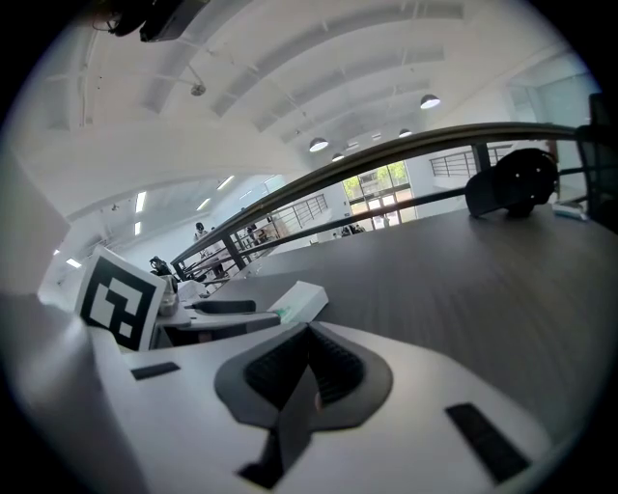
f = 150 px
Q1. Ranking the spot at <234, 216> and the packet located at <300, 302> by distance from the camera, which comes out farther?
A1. the spot at <234, 216>

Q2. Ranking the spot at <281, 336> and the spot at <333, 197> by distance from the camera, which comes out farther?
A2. the spot at <333, 197>

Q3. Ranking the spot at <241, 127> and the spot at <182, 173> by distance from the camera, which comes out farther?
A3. the spot at <241, 127>

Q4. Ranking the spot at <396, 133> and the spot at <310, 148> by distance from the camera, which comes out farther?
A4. the spot at <396, 133>

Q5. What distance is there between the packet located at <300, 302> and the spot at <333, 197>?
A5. ~7.25 m

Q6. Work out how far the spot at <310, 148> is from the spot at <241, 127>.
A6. ~1.95 m

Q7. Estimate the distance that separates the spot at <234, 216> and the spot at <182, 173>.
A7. ~2.22 m

